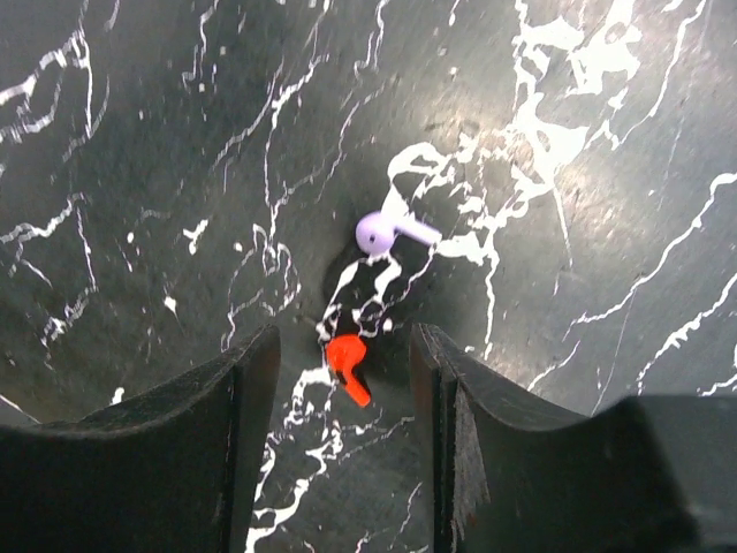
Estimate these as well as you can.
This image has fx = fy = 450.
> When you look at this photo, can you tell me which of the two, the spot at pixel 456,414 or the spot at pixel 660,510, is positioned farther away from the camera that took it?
spot at pixel 456,414
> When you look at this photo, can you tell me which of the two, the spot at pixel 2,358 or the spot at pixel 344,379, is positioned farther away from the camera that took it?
spot at pixel 2,358
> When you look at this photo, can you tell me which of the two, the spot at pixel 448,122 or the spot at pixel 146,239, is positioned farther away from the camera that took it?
spot at pixel 146,239
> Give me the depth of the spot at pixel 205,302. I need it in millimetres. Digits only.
202
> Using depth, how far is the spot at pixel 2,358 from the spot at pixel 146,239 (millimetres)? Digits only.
104
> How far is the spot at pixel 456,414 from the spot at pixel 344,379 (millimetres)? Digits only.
107
